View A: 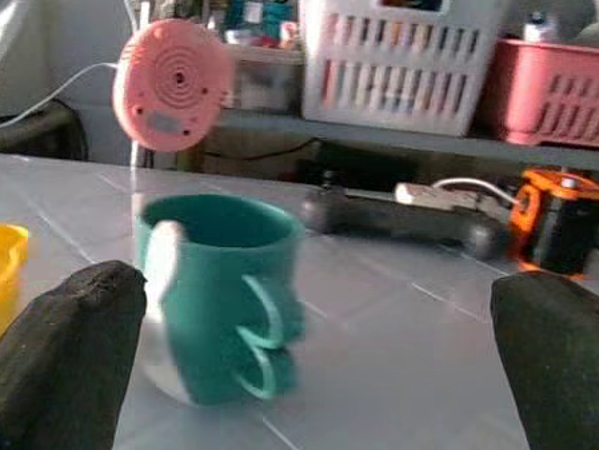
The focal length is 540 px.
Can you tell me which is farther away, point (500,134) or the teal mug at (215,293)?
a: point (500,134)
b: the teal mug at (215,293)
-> a
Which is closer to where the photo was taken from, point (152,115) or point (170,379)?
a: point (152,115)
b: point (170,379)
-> b
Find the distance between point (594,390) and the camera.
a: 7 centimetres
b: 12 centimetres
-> a
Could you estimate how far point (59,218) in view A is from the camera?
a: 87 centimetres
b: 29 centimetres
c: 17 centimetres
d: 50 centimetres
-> d
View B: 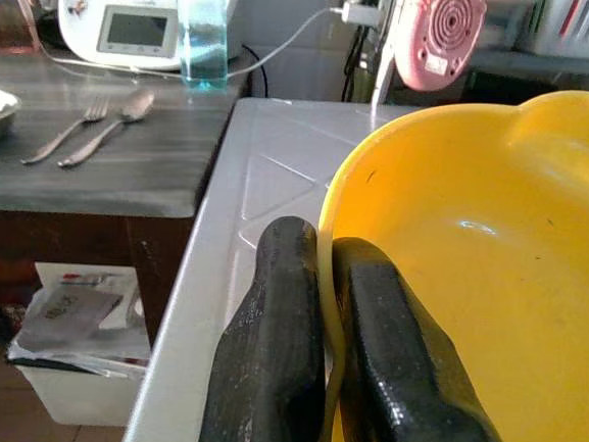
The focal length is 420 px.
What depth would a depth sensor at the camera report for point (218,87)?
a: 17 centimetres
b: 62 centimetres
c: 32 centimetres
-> b
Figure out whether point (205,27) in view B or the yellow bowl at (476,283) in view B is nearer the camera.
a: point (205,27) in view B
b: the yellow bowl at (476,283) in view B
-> b
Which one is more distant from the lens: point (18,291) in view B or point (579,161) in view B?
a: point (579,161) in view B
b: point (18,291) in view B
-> b
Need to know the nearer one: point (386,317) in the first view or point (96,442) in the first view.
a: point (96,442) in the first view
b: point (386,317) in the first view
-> a
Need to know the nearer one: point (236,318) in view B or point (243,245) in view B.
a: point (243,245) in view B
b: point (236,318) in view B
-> b
